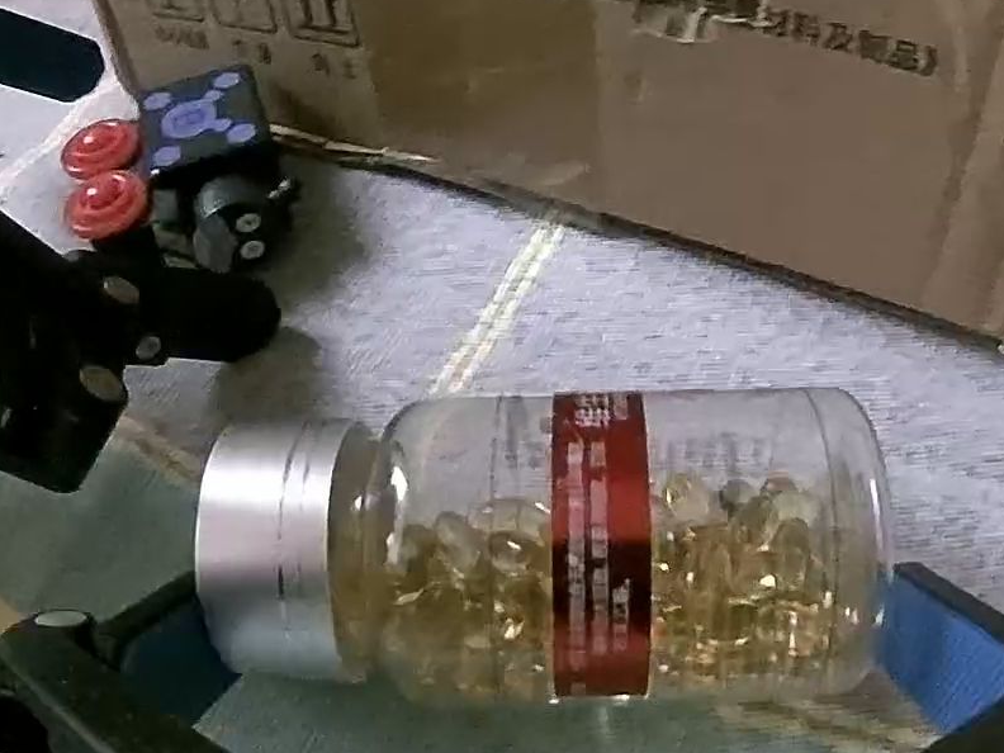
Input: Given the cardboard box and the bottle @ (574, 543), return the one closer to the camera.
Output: The bottle.
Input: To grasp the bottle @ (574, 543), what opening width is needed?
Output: 3.8 cm.
